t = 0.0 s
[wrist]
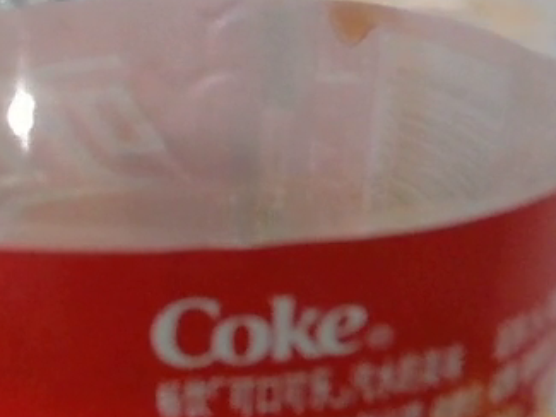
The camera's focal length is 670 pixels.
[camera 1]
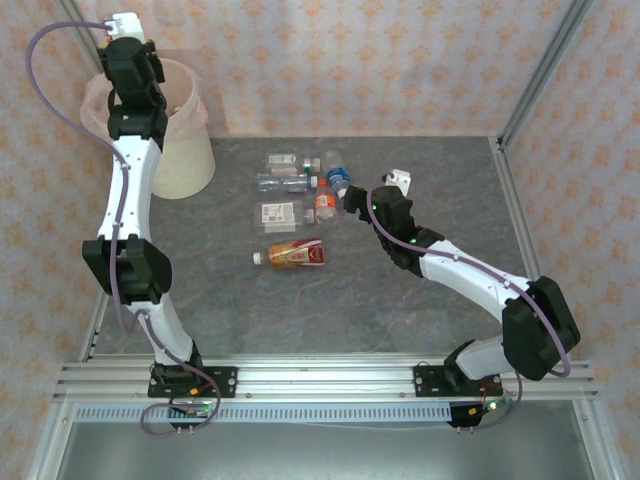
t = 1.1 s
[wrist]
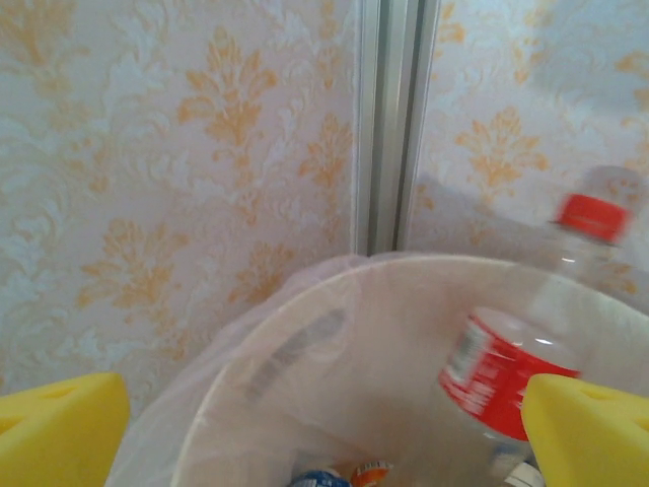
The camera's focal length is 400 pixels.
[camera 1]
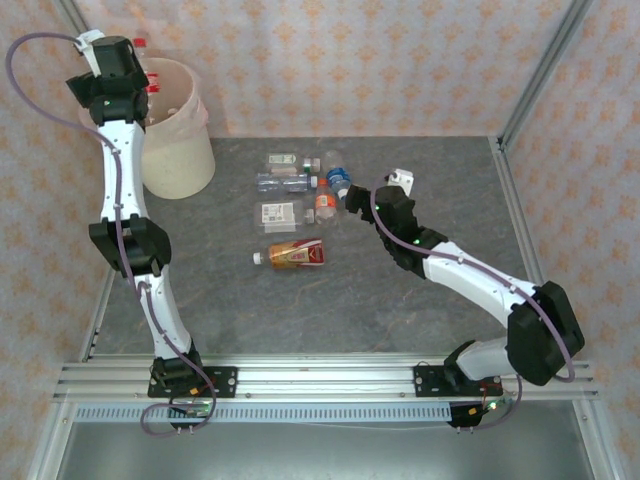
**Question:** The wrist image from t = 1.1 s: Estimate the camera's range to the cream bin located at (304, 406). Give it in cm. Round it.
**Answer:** 23 centimetres

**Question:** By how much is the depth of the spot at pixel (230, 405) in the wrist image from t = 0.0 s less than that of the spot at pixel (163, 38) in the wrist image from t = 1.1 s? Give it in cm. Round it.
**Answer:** 12 centimetres

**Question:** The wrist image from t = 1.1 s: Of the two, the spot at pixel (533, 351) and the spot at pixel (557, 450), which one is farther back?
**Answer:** the spot at pixel (533, 351)

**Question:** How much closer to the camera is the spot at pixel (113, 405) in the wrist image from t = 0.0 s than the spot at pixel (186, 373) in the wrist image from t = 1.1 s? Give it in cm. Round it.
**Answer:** 21 centimetres

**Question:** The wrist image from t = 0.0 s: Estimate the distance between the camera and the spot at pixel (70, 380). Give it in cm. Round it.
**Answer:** 4 centimetres

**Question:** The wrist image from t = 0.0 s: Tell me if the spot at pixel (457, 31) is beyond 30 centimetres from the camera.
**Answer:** no

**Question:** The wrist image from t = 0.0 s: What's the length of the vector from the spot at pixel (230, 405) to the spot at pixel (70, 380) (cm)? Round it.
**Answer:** 1 centimetre

